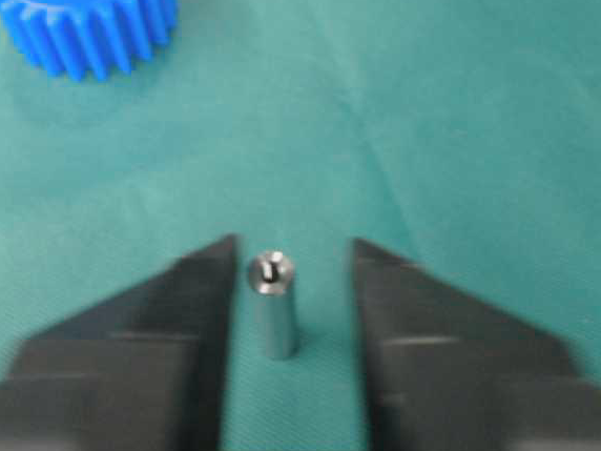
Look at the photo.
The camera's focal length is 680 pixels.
Operator: Checking: how far is the shaft at column 273, row 304 from my camera right now (centimeters)? Roughly is fine. Number only.
Robot: 16
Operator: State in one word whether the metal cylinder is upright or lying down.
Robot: Upright
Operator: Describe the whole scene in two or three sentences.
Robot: A small silver metal cylinder stands between two blurry dark gripper fingers on a green surface. Part of a bright blue toothed wheel, which looks like a plastic gear, is visible in the upper left corner. The rest of the surface is mostly empty, with a few faint creases.
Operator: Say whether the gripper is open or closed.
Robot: The gripper is open.
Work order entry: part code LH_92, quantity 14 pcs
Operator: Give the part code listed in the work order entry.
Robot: The part code is LH_92.
Operator: For this image, is the spot at column 491, row 141 less than 10 cm away from the camera?
Robot: no
Operator: What's the range from the camera to the gear at column 80, row 13 (centimeters)? Roughly is fine. Number only.
Robot: 23
